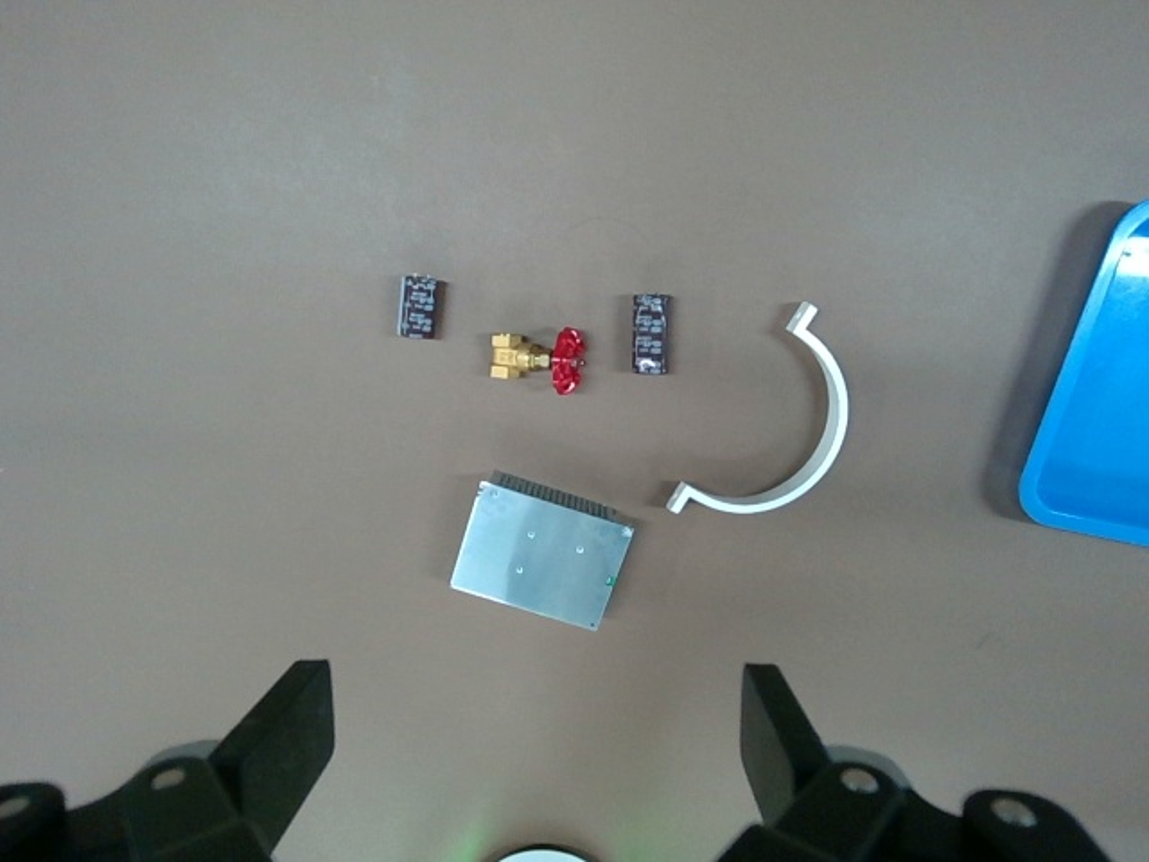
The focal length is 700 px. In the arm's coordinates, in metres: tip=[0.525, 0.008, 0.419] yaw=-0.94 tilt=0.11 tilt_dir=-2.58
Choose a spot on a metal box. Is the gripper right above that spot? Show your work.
Metal box: pixel (541, 552)
Spot straight below the gripper: (572, 410)
Error right in the picture ≈ -0.027 m
Error up in the picture ≈ -0.112 m
Picture right, in the arm's axes = (cos(yaw), sin(yaw)) = (cos(-0.94), sin(-0.94)) = (0.590, -0.808)
Picture up, in the arm's axes = (-sin(yaw), cos(yaw)) = (0.808, 0.590)
Move = error right · picture right + error up · picture up = -0.027 · (0.590, -0.808) + (-0.112) · (0.808, 0.590) = (-0.106, -0.044) m
Goal = tip + move = (0.525, 0.008) + (-0.106, -0.044) = (0.419, -0.036) m
Distance to move = √((-0.106)² + (-0.044)²) = 0.115 m
Lined up (within 0.02 m)? 0.115 ≥ 0.02, so no
